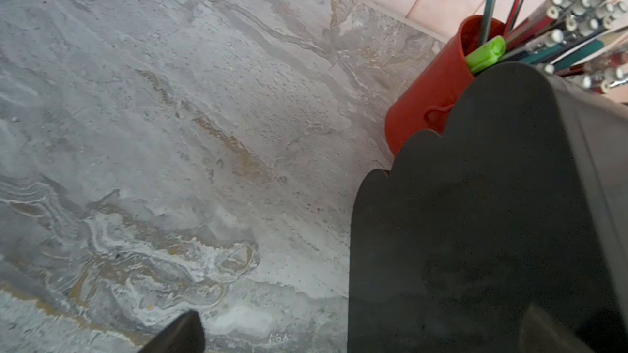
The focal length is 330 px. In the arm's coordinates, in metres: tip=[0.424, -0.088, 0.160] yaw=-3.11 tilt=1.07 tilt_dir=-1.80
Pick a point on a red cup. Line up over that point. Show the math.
Red cup: pixel (422, 108)
Where the gripper would land: (266, 336)
Offset right in the picture ≈ 0.091 m
Offset up in the picture ≈ 0.149 m
Picture right, in the arm's axes = (cos(yaw), sin(yaw)) = (cos(-3.11), sin(-3.11)) = (-1.000, -0.032)
Picture up, in the arm's axes = (-sin(yaw), cos(yaw)) = (0.032, -1.000)
Move = offset right * picture right + offset up * picture up = 0.091 * (-1.000, -0.032) + 0.149 * (0.032, -1.000) = (-0.086, -0.152) m
Goal = tip + move = (0.424, -0.088) + (-0.086, -0.152) = (0.338, -0.240) m
Length of the move = sqrt((-0.086)^2 + (-0.152)^2) = 0.175 m
Lined up before moving (within 0.02 m)? 0.175 >= 0.02, so no
